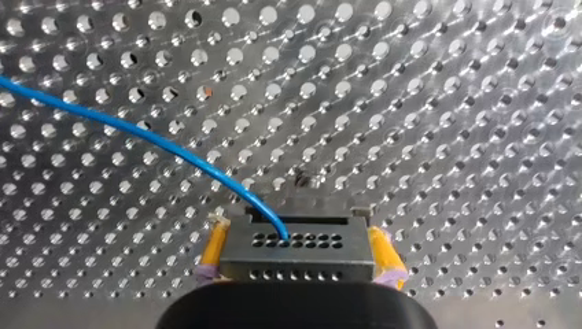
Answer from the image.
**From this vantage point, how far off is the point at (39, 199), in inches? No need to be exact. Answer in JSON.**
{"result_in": 11}

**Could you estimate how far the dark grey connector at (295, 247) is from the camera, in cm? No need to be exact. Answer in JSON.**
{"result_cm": 13}

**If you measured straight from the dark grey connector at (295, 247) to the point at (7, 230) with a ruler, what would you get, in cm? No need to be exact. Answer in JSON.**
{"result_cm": 26}

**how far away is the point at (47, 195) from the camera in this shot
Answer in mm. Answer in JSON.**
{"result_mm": 276}

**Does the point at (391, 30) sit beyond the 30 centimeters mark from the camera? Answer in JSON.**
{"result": false}

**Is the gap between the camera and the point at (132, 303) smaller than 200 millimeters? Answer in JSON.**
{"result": false}

